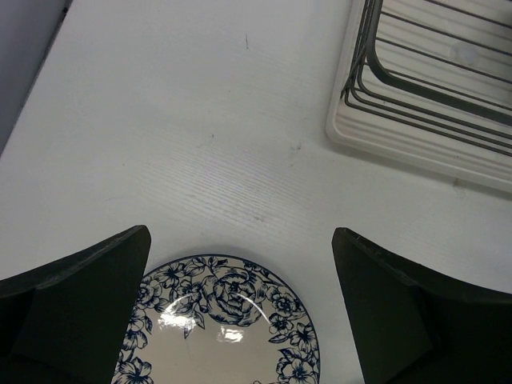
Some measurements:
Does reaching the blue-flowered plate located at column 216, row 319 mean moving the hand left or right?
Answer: Left.
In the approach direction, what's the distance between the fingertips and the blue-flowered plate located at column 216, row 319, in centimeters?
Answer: 2.2 cm.
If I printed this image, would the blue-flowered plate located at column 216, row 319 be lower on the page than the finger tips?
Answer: Yes.
